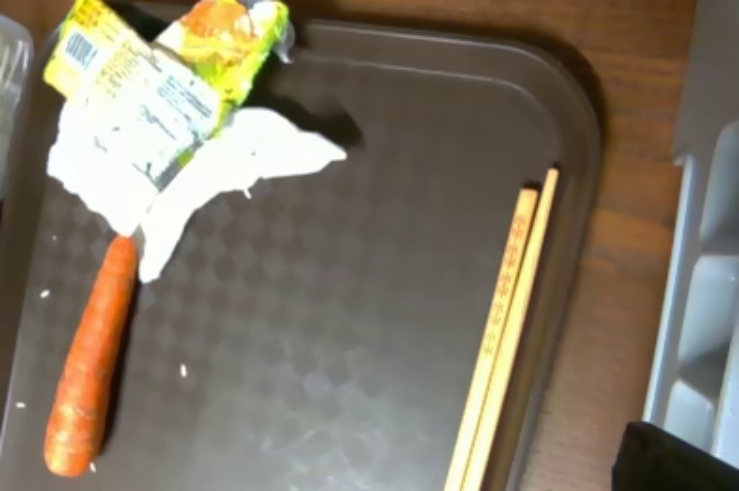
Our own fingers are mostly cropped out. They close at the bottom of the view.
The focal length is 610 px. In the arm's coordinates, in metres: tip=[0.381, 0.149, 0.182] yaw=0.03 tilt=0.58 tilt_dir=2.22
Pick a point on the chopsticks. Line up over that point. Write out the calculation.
Chopsticks: at (490, 381)
Going straight down, the gripper lands at: (459, 348)
Offset right in the picture: about 0.013 m
Offset up in the picture: about -0.012 m
Picture right, in the arm's axes = (cos(yaw), sin(yaw)) = (cos(0.03), sin(0.03)) = (1.000, 0.030)
Picture up, in the arm's axes = (-sin(yaw), cos(yaw)) = (-0.030, 1.000)
Move = offset right * picture right + offset up * picture up = 0.013 * (1.000, 0.030) + (-0.012) * (-0.030, 1.000) = (0.013, -0.012) m
New position = tip + move = (0.381, 0.149) + (0.013, -0.012) = (0.394, 0.137) m
Length of the move = sqrt(0.013^2 + (-0.012)^2) = 0.018 m
Lined up before moving (within 0.02 m)? 0.018 < 0.02, so yes
